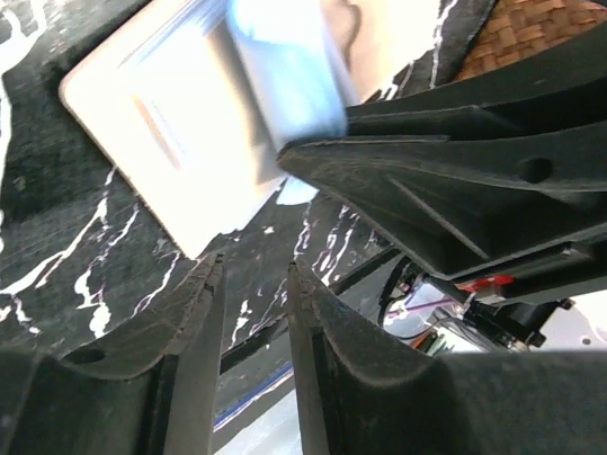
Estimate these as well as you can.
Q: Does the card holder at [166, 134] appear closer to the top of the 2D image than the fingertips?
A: Yes.
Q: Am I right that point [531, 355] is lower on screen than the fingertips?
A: Yes.
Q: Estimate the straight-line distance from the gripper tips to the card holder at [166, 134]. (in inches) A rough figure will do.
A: 2 in.
